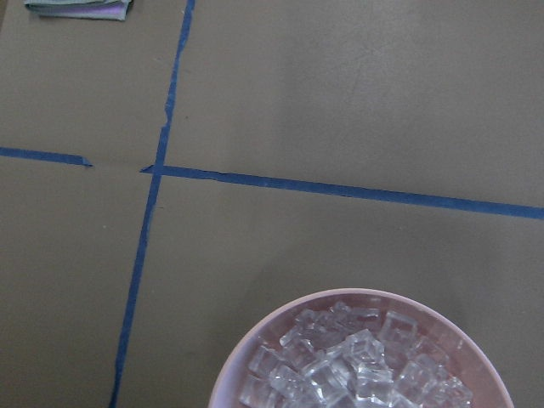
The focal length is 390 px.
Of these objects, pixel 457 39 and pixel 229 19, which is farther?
pixel 229 19

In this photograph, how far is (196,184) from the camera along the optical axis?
1.300 feet

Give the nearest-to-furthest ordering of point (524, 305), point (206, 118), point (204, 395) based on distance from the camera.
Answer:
1. point (524, 305)
2. point (204, 395)
3. point (206, 118)

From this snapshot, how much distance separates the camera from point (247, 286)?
0.374 m

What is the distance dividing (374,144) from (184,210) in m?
0.197

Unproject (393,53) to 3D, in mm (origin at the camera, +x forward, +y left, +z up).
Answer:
(385, -118, 146)

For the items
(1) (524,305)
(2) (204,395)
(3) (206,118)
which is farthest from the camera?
(3) (206,118)

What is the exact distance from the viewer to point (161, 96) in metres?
0.416

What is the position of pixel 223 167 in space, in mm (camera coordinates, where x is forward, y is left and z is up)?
(395, 50, 36)

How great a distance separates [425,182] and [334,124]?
0.333ft

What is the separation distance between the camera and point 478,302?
342mm

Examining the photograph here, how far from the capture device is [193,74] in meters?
0.414

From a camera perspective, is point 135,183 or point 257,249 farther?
point 135,183

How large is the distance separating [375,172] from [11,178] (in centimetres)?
38.7

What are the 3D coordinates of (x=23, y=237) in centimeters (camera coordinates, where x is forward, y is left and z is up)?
(41.7, 26.5, -3.7)

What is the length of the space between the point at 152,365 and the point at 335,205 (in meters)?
0.233

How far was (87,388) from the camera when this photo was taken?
0.383 metres

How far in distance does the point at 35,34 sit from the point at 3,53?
0.044 metres

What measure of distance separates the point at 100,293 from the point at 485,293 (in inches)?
14.29

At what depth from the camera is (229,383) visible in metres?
0.286

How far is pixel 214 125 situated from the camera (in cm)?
40.2

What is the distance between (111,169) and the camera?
41.2cm
